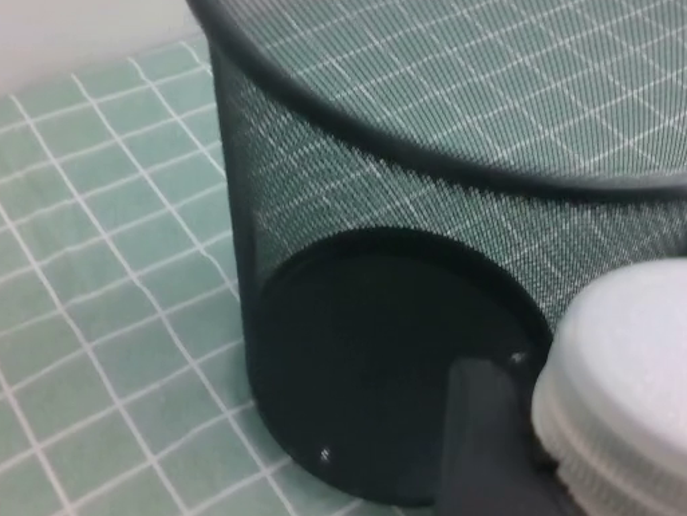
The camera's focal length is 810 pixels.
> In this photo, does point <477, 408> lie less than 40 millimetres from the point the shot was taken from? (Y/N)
N
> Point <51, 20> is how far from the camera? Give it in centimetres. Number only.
59.2
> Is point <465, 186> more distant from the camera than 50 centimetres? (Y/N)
N
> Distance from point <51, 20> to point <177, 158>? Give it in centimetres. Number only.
14.2
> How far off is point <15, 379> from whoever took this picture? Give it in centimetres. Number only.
45.6
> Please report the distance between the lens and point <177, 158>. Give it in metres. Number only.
0.574
